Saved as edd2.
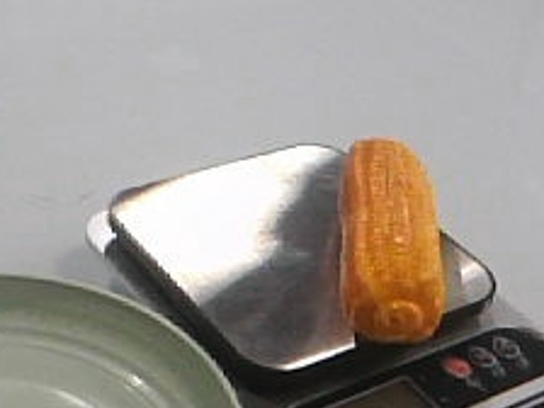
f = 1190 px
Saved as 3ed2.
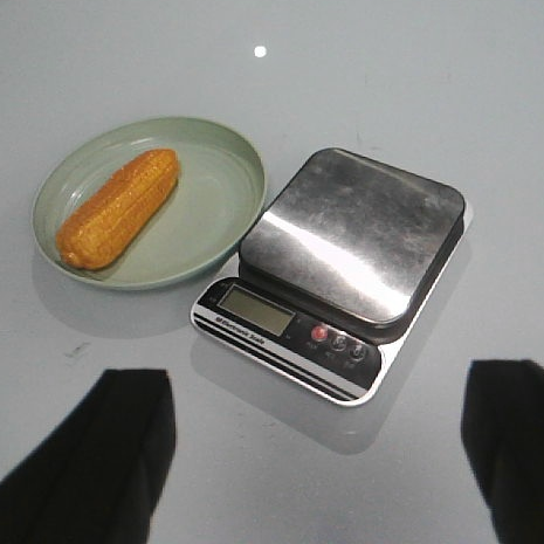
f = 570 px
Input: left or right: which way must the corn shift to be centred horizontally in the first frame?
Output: left
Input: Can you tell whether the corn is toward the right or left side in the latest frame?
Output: left
